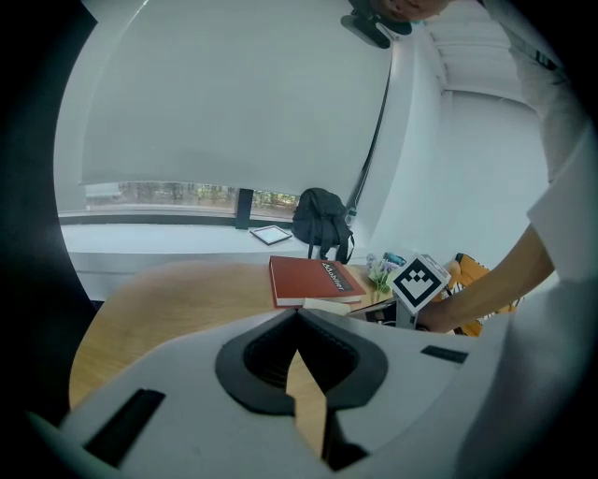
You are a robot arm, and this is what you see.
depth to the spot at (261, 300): 298 millimetres
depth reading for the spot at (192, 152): 455 millimetres
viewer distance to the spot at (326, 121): 670 millimetres
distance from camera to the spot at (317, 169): 818 millimetres
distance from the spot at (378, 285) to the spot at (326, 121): 907 millimetres
